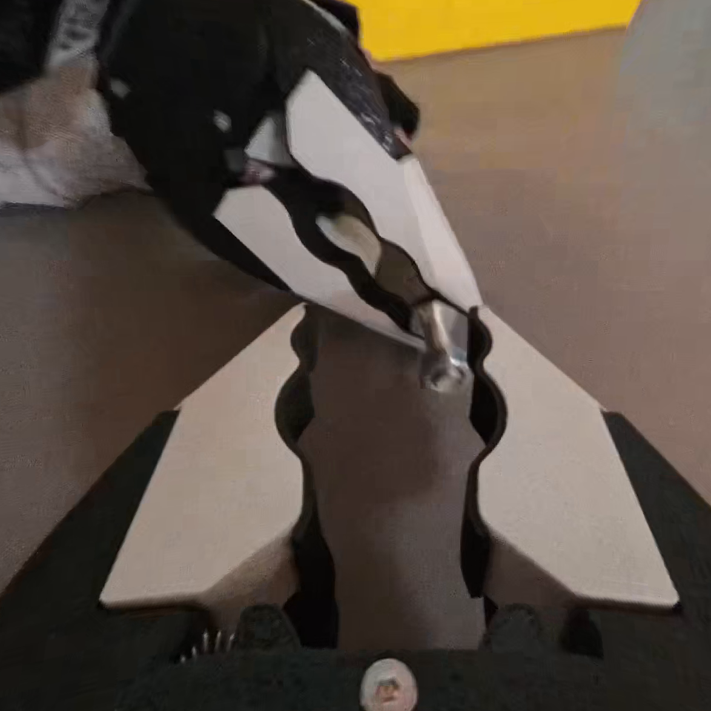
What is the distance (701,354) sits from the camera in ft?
0.609

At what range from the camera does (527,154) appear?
26.1cm

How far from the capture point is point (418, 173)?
0.537ft

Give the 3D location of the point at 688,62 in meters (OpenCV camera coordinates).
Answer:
(0.216, -0.189, 0.296)

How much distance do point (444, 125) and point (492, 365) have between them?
225mm

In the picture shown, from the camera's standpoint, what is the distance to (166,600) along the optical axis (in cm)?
6.5

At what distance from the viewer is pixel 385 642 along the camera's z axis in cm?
14.6

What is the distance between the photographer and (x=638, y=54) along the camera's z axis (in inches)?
12.03

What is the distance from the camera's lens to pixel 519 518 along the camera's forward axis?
0.071m

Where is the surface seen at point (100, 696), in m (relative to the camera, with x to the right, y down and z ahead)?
(-0.027, 0.037, 0.056)

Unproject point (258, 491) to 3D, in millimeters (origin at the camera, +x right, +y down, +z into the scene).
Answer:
(-15, 22, 79)

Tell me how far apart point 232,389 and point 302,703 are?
6.2cm

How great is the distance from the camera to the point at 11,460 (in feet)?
0.626

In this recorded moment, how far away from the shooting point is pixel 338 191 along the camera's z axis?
0.210 m
